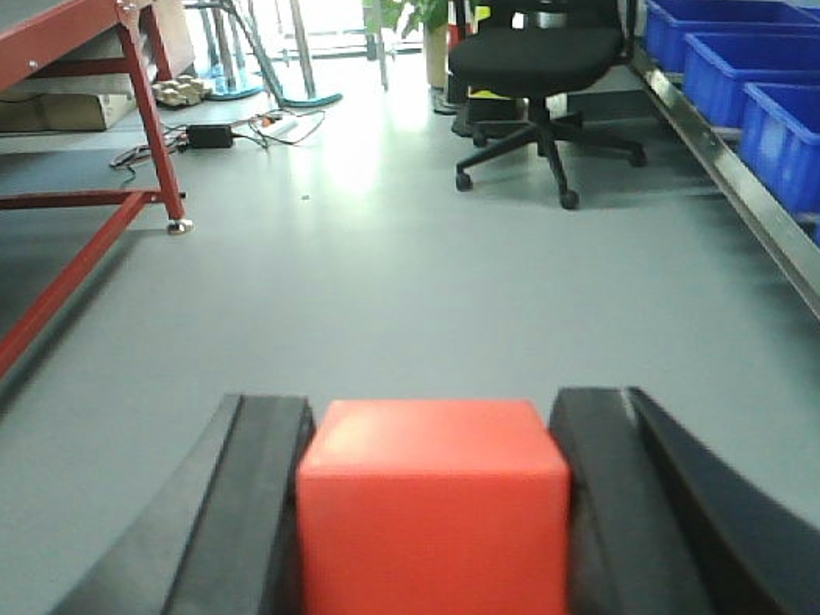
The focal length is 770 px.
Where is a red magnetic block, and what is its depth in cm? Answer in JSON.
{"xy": [434, 500], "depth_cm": 8.8}
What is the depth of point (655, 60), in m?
2.460
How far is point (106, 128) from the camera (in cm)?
339.6
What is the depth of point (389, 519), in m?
0.089
